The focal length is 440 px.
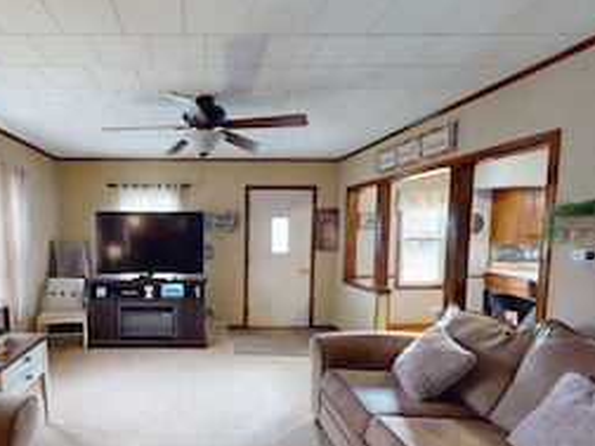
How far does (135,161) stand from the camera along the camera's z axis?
5.05m

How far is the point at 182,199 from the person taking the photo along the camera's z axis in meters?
5.19

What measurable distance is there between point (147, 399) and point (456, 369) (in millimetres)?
2126

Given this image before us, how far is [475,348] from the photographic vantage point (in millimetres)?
2696

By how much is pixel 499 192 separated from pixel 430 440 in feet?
15.5

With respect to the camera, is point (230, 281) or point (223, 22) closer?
point (223, 22)

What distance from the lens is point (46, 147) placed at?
4271 mm

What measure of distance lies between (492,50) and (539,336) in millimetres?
1460

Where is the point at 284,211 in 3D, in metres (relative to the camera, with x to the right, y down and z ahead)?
(-0.34, -0.12, 5.60)

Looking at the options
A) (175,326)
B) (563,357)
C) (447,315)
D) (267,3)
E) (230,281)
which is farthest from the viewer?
(230,281)

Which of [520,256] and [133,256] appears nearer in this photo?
[133,256]

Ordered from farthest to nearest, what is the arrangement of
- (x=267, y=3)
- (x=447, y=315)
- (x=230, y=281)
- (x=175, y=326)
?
(x=230, y=281)
(x=175, y=326)
(x=447, y=315)
(x=267, y=3)

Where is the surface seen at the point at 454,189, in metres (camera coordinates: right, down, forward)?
(1.02, -0.22, 3.67)

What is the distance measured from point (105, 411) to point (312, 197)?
3578mm

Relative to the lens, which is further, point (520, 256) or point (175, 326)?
point (520, 256)

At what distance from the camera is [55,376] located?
340cm

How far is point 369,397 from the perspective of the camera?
2.49 metres

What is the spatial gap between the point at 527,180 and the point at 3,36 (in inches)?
206

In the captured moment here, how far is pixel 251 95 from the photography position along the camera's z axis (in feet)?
9.99

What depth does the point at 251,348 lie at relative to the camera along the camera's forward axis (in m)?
4.65

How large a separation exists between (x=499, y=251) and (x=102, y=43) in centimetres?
531

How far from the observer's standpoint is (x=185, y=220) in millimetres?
4883

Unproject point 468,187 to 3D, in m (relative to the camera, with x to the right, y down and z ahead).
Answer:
(1.10, -0.23, 3.63)
